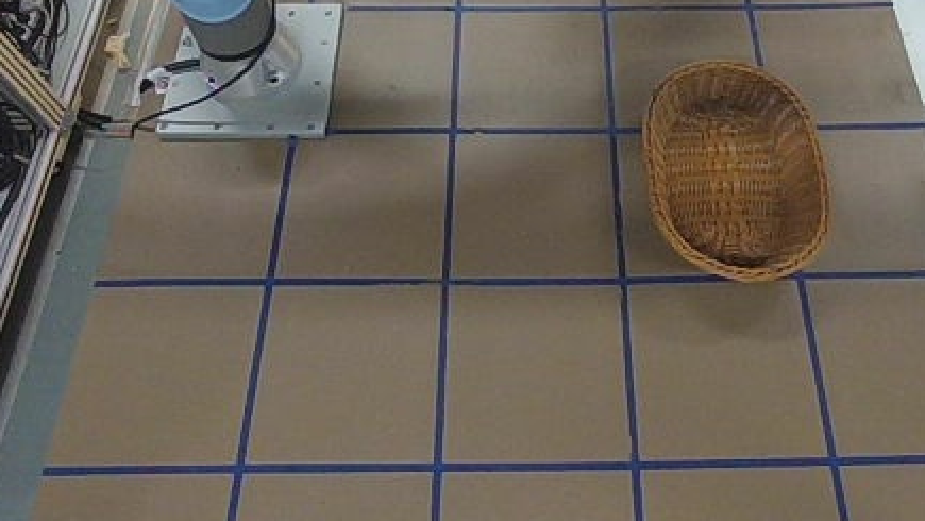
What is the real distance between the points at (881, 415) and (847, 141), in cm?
39.9
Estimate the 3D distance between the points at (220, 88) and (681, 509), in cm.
86.2
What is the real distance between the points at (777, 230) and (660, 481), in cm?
37.2
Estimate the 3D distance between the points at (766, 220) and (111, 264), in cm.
90.3
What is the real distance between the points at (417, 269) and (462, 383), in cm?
17.0
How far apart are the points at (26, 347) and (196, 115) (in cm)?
108.0
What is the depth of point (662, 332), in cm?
102.4
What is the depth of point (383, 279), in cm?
106.5
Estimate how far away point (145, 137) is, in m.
1.18
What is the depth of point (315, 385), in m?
1.00
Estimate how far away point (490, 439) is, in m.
0.96
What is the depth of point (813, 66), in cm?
123.4
